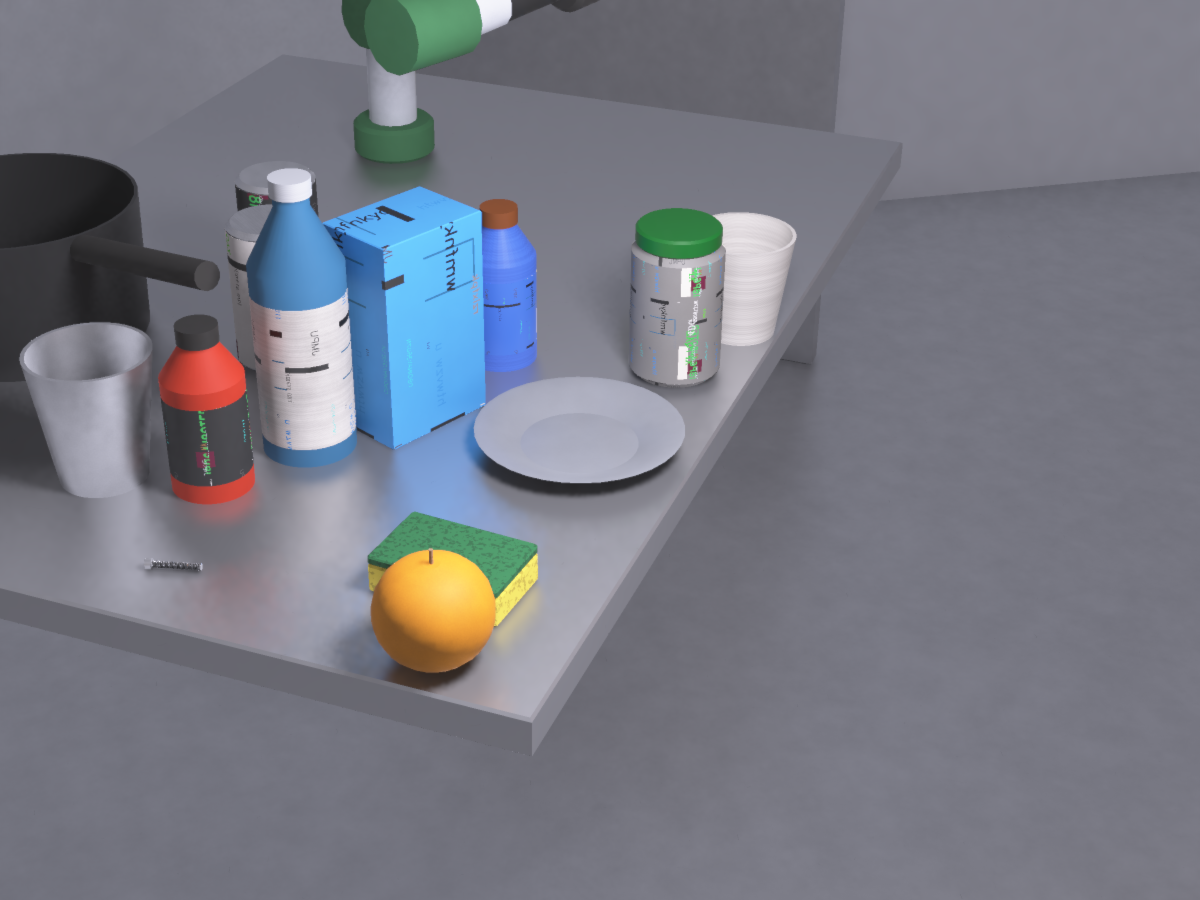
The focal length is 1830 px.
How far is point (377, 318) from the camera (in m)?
1.32
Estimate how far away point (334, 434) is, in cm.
133.9
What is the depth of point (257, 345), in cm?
130.9
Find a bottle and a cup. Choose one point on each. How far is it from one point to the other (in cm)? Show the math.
Bottle: pixel (507, 289), depth ≈ 143.7 cm
Cup: pixel (93, 411), depth ≈ 125.8 cm
Difference in the image plane ≈ 29.3 cm
Depth difference = 143.7 - 125.8 = 17.9 cm
Distance = √(difference in the image plane² + depth difference²) = √(29.3² + 17.9²) = 34.3 cm
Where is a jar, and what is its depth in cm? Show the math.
Position in the image: (676, 297)
Edge pixels: (674, 387), (679, 208)
Apparent size = √((679 - 674)² + (387 - 208)²) = 179 px
True size ≈ 14.0 cm
Depth = focal length · true size / apparent size = 1830 · 14.0 / 179 = 143.1 cm
